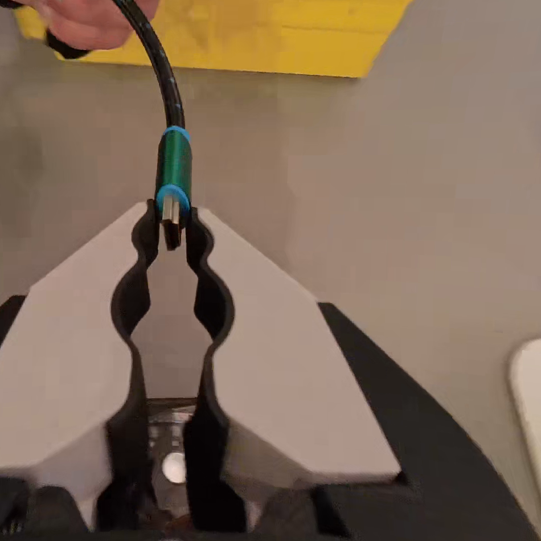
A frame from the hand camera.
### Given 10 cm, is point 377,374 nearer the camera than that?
yes

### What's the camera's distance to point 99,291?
Estimated at 9.1 cm.

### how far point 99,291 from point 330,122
Estimated: 33.2 cm.

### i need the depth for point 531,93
Roughly 43.4 cm.

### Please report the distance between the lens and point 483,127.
41.0 cm, roughly.

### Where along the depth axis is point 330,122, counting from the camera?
Close to 38.9 cm.

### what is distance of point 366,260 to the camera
Maybe 34.2 cm.

